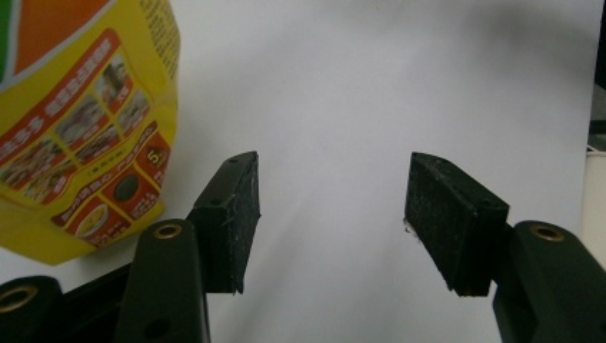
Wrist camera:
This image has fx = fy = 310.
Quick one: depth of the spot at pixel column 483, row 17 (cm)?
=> around 29 centimeters
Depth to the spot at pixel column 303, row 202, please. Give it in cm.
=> around 18 centimeters
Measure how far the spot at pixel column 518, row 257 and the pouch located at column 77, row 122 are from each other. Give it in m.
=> around 0.12 meters
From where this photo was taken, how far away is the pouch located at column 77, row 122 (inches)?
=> around 4 inches
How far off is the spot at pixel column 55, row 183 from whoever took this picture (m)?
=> around 0.10 meters
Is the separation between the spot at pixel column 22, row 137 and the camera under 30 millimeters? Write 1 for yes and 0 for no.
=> 0
